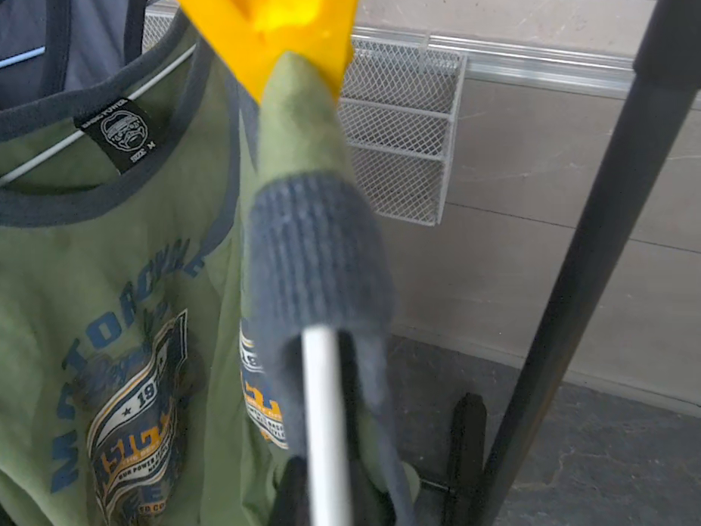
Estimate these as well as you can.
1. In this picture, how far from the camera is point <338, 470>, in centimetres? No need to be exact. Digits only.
7
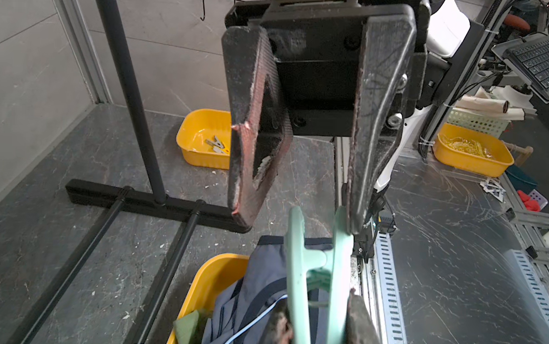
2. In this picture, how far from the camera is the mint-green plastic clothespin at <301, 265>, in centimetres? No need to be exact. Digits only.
9
